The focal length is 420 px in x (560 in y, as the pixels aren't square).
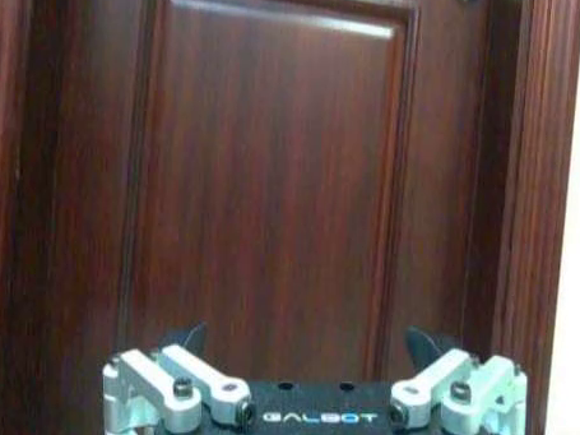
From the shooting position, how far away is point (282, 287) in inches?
26.45

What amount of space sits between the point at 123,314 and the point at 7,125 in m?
0.263

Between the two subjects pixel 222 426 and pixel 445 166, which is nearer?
pixel 222 426

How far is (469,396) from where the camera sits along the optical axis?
0.432 ft

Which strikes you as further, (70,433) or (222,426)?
(70,433)

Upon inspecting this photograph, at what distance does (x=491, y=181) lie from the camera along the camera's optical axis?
2.028 feet

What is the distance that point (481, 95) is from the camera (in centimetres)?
65.9

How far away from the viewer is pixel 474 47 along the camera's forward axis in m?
0.667

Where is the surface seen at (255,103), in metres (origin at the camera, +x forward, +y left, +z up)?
(0.659, 0.054, 0.137)

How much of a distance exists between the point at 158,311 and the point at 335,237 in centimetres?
29.8

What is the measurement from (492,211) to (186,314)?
483 mm

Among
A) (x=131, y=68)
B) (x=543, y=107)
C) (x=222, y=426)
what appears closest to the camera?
(x=222, y=426)

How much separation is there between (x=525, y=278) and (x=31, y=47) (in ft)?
2.346

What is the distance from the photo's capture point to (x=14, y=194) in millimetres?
554

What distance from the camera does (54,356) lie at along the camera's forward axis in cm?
65.3

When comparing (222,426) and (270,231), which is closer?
(222,426)

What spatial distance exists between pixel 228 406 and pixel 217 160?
1.805 feet

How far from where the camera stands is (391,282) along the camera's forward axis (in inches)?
26.64

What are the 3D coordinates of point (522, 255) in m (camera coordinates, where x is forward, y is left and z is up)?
(0.566, -0.317, -0.039)

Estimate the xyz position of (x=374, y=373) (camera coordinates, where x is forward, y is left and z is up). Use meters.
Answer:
(0.675, -0.137, -0.188)

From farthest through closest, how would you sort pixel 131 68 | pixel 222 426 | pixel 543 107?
pixel 131 68 → pixel 543 107 → pixel 222 426

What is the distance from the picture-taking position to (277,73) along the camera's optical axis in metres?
0.659

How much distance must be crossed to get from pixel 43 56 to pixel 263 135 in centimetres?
32.9
